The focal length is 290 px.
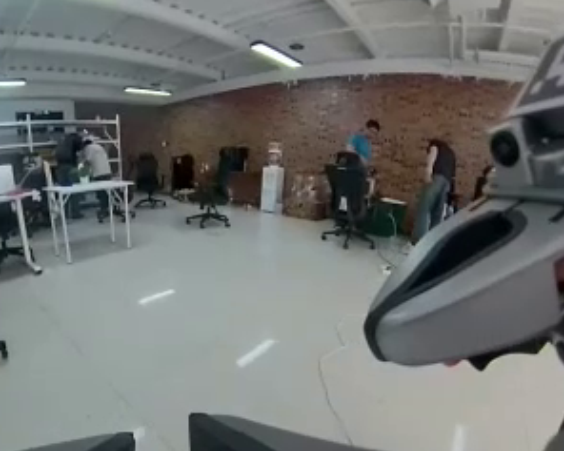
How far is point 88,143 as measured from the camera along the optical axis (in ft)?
14.354

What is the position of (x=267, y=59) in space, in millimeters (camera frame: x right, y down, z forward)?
(-86, -3135, 5445)

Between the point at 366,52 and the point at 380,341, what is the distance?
18.959 feet

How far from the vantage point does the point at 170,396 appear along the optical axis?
3.272ft

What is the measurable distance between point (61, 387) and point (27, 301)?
1038mm

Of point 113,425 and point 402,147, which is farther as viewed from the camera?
point 402,147

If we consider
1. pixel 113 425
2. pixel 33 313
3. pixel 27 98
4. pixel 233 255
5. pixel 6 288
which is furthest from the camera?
pixel 27 98

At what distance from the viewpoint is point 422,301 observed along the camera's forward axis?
12.4cm

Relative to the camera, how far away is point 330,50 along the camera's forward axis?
492.4cm

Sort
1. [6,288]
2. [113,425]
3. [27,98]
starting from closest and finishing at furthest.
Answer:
[113,425]
[6,288]
[27,98]

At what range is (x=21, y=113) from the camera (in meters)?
4.228

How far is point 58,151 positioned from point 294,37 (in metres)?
4.294

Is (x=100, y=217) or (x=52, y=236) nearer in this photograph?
(x=52, y=236)

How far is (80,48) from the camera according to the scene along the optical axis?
3414 mm

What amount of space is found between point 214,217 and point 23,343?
348.2 centimetres

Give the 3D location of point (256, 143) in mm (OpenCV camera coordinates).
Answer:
(-479, -1722, 6225)

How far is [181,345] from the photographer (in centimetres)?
136.3

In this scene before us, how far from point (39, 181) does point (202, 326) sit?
3402 mm

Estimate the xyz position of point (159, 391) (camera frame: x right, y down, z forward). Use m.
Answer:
(-0.475, 0.705, 1.009)

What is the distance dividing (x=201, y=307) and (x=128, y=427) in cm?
104.7

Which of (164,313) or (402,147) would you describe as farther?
(402,147)

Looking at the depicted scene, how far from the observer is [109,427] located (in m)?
0.753

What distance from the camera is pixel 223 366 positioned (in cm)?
127.1
